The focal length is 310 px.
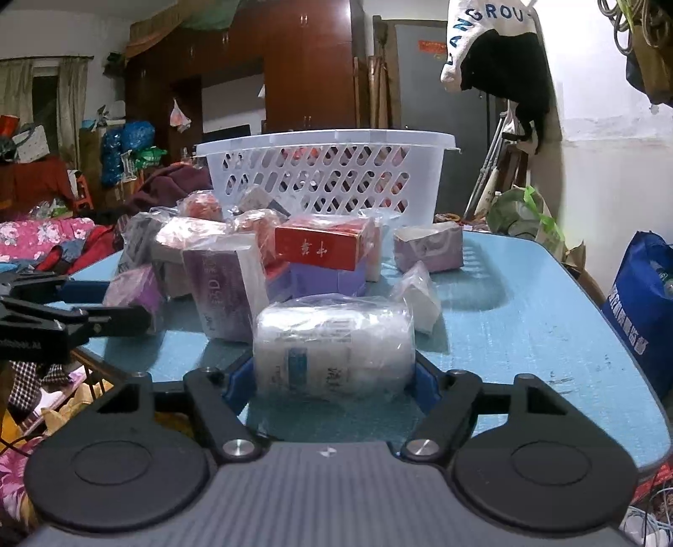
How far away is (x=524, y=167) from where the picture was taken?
1.271 metres

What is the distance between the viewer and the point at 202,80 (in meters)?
2.519

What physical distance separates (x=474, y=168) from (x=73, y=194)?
391.9 cm

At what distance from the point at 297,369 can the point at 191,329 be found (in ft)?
0.413

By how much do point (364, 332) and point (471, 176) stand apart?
2722mm

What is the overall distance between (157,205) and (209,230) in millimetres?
956

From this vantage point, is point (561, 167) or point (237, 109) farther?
point (237, 109)

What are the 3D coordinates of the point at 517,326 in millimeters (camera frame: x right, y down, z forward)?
(134, 32, 199)

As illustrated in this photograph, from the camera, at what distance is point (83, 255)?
2.978ft

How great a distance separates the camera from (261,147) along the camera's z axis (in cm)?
28.1

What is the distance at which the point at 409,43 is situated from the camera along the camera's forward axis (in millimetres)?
2052

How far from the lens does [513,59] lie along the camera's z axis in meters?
0.871

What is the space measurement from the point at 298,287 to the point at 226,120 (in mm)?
3369

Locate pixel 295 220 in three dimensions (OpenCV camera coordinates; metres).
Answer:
(-0.027, -0.043, 0.217)

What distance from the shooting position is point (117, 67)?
2.453 meters

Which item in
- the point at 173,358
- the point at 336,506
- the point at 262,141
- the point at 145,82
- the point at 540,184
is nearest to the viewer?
the point at 336,506

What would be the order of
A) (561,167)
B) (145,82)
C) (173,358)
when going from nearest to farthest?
1. (173,358)
2. (561,167)
3. (145,82)

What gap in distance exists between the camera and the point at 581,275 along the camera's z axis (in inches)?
22.03

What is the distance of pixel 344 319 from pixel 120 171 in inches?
136.37

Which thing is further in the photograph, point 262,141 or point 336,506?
point 262,141

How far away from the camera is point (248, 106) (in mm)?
2769

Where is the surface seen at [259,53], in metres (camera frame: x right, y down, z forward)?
(-0.636, -1.963, 2.120)

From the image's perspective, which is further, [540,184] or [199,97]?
[199,97]
